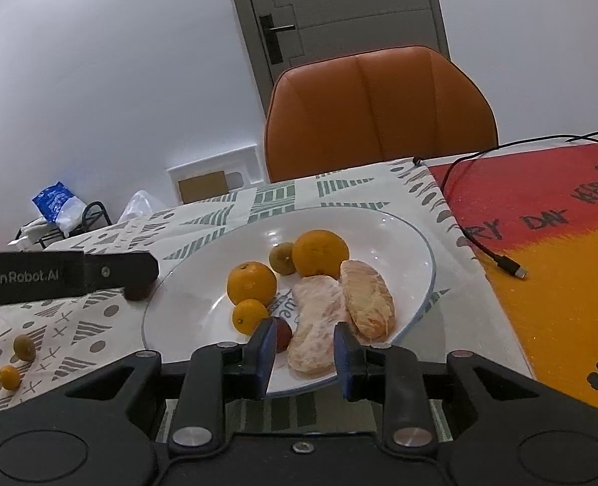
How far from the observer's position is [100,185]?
72.49 inches

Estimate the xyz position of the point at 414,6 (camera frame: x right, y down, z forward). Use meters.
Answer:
(0.515, -1.058, 1.381)

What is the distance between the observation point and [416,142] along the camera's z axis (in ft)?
2.467

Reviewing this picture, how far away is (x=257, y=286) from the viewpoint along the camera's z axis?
27.3cm

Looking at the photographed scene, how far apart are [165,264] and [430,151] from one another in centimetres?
59.5

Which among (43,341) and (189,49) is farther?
(189,49)

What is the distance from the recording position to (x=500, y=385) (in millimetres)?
73

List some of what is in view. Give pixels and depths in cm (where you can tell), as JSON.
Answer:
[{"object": "black cable", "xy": [494, 254]}, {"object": "small green fruit", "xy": [283, 256], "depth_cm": 30.7}, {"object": "white plate", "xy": [413, 254], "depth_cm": 25.0}]

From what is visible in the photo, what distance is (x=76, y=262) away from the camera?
0.131m

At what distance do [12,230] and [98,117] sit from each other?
110.5 centimetres

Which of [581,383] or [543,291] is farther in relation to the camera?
[543,291]

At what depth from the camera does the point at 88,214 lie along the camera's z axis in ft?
6.009

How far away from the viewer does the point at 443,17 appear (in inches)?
53.97

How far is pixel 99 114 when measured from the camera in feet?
5.467

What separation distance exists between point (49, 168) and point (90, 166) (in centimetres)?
31.7

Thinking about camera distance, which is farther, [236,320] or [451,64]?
[451,64]

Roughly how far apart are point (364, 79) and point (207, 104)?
1.106 m

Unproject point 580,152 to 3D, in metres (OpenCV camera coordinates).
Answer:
(0.404, -0.130, 0.418)
